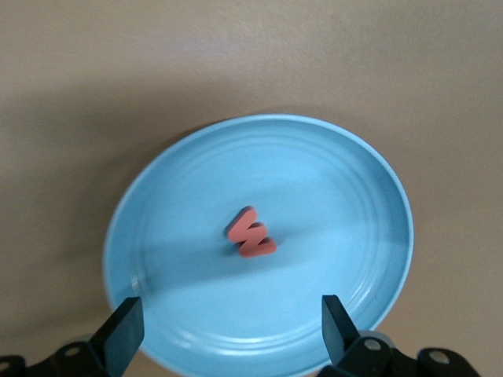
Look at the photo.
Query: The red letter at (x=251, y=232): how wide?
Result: 21 mm
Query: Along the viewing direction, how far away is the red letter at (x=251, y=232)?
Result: 198 mm
